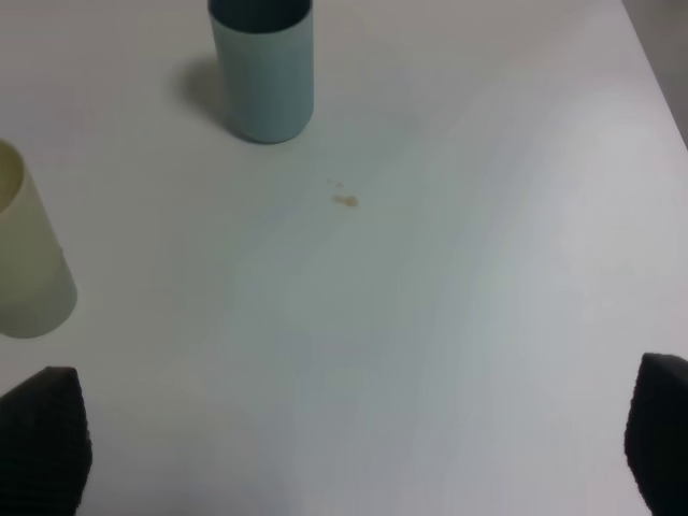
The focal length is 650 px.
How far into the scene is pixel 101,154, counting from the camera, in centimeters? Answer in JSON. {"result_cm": 48.0}
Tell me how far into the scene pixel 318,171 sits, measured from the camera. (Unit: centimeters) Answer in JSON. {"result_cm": 48.0}
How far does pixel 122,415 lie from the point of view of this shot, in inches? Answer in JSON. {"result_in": 14.1}
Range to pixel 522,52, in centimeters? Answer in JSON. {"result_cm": 58.1}
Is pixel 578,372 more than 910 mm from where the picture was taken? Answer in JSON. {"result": false}
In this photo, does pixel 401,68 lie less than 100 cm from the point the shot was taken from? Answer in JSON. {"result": true}
